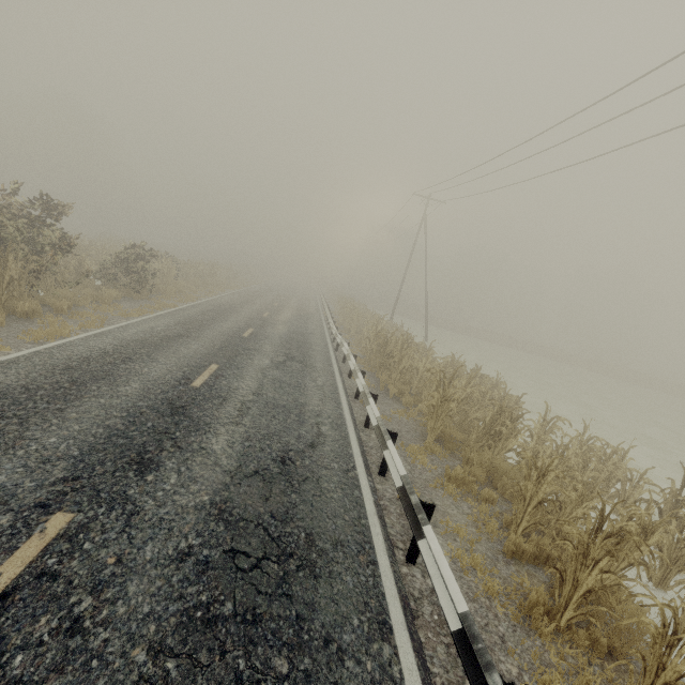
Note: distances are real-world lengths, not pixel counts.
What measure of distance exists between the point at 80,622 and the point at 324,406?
625 centimetres

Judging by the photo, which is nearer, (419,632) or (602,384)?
(419,632)

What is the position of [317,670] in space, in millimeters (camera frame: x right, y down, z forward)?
(-212, 2771, 2893)

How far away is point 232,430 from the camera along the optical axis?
245 inches

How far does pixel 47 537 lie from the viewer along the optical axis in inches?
131

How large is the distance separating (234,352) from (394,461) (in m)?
7.21

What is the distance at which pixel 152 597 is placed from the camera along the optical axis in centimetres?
306

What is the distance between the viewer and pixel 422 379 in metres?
12.8

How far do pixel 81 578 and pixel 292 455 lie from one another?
130 inches

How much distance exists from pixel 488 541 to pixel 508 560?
38cm

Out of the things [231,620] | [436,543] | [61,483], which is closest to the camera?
[231,620]

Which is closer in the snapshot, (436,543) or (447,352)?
(436,543)

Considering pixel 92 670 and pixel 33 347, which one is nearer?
pixel 92 670

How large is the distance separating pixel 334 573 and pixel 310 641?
0.83 m

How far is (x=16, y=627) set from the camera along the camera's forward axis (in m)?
2.58

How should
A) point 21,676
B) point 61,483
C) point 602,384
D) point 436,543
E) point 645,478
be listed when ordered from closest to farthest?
point 21,676 → point 436,543 → point 61,483 → point 645,478 → point 602,384

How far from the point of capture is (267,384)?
352 inches

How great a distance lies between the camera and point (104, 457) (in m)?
4.63

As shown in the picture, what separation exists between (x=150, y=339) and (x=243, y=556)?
8.20 metres

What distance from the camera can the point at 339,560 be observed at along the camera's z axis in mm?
4105

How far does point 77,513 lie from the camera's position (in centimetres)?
368
